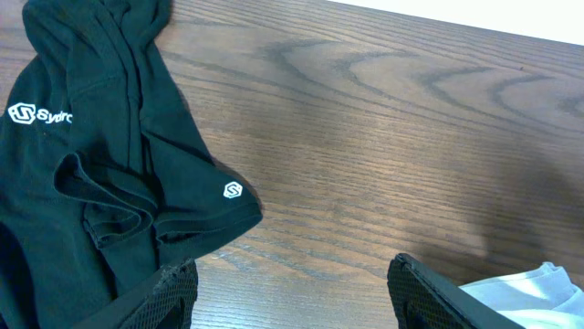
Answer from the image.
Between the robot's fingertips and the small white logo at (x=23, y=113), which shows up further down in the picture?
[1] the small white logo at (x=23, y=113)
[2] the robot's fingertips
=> 2
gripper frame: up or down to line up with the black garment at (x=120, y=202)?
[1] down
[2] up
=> 1
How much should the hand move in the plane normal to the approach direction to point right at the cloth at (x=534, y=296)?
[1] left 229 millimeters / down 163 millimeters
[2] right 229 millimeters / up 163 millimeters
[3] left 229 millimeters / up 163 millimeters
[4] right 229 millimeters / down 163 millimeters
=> 4
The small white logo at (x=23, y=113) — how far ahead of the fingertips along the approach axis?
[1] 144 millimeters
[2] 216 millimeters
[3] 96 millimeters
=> 2
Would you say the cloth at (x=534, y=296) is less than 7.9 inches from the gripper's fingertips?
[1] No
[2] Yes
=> 1
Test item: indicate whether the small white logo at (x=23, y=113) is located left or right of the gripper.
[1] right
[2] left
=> 2
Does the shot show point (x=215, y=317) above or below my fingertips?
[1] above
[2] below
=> 2
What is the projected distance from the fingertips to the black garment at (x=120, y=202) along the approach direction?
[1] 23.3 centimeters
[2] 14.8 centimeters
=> 2
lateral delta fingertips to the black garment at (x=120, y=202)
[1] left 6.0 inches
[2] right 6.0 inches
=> 1
